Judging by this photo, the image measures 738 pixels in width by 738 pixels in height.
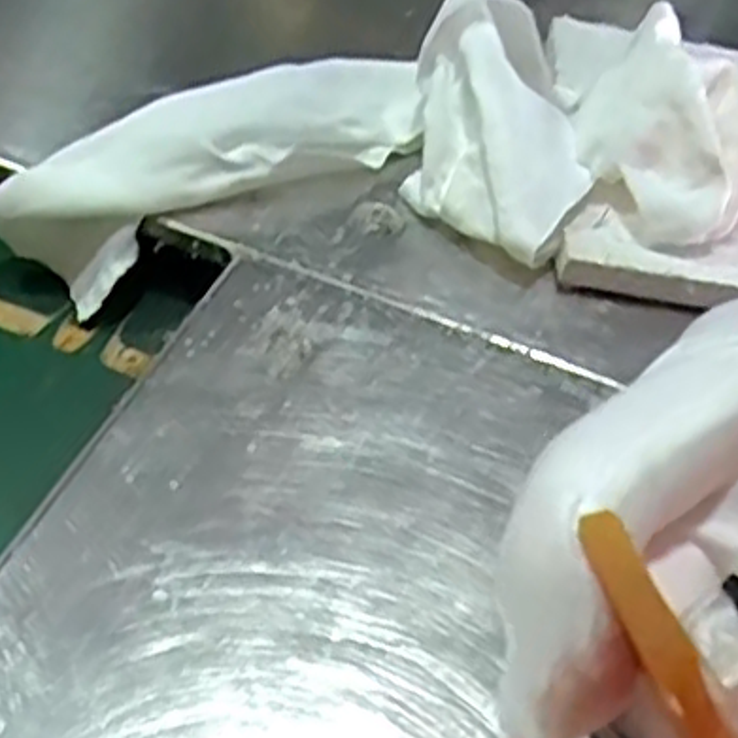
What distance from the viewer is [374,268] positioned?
37.5cm

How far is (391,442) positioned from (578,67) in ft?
0.671

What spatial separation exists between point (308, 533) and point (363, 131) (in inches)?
6.79

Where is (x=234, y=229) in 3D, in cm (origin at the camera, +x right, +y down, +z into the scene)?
(-4.8, -5.0, 38.3)

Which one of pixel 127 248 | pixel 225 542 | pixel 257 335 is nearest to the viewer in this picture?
pixel 225 542

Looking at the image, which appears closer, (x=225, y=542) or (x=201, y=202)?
(x=225, y=542)

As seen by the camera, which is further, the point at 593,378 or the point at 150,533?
the point at 593,378

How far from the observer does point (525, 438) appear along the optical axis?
1.095 feet

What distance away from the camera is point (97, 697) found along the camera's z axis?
0.272 m

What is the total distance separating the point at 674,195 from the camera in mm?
370

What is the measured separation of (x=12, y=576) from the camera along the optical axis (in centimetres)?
29.4

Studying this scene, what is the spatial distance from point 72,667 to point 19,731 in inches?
0.73

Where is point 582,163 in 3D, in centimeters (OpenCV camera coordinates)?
(7.8, -7.5, 37.9)

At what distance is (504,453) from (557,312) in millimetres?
66

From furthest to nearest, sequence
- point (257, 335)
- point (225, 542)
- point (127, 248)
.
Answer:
point (127, 248), point (257, 335), point (225, 542)

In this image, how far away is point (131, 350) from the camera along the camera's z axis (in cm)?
39.0

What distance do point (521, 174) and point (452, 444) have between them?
106 millimetres

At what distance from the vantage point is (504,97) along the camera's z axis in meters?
0.381

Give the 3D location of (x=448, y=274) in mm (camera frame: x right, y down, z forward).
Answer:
(28, -34, 376)

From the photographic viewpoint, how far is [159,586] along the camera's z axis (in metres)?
0.291

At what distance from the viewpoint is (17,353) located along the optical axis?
388 mm

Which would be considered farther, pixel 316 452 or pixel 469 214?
pixel 469 214

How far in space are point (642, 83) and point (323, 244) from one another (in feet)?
0.429
